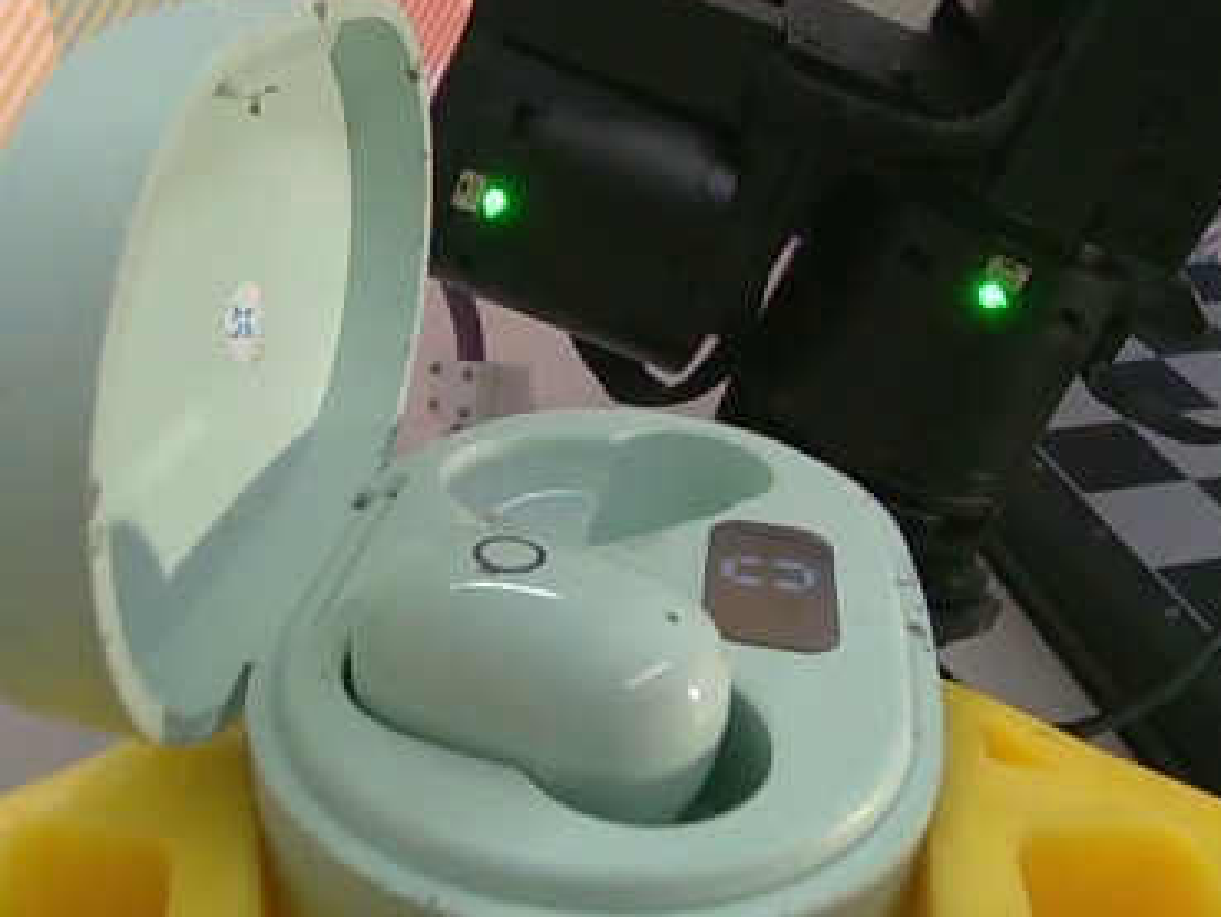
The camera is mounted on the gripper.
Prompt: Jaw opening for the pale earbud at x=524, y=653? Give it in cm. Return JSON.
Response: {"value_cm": 1.2}

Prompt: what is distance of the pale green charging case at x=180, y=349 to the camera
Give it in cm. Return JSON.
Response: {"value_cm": 8.1}

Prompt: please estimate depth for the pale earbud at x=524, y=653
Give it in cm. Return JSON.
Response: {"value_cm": 6.5}

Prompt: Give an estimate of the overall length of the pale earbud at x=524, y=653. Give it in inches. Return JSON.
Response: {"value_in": 0.8}

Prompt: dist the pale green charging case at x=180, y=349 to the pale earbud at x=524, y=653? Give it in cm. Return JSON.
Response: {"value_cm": 3.1}

